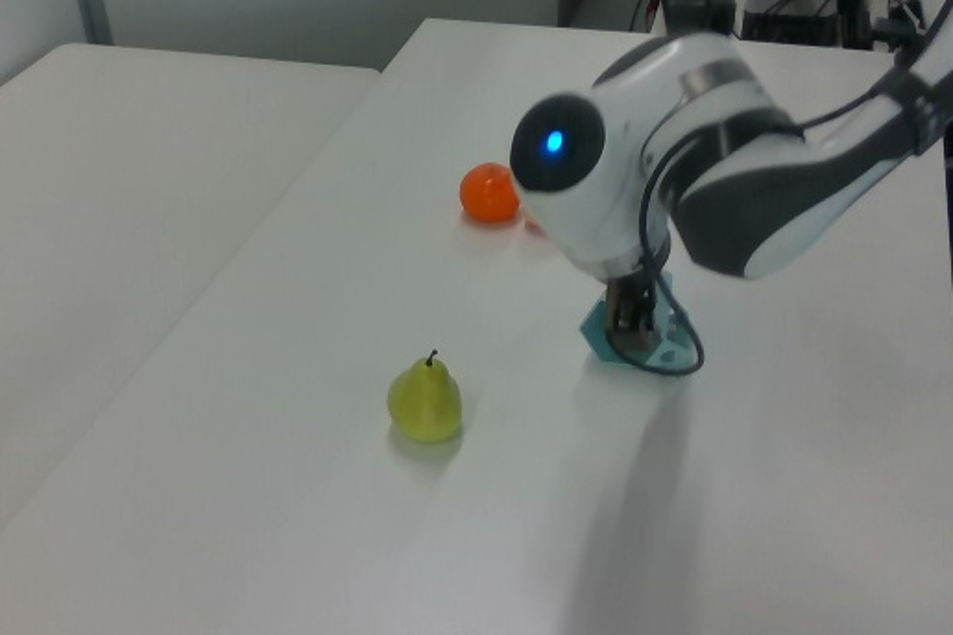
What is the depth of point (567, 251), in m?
0.865
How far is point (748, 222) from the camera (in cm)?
72.2
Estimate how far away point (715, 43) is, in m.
0.775
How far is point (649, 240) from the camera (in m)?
0.860
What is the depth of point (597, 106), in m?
0.746
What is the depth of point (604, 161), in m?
0.741
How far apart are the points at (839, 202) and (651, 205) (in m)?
0.145
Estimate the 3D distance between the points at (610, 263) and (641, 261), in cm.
2.9
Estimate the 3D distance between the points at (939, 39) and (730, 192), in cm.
16.0
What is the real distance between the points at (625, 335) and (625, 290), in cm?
4.5
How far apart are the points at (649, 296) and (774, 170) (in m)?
0.269
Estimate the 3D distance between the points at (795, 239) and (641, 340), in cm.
25.7
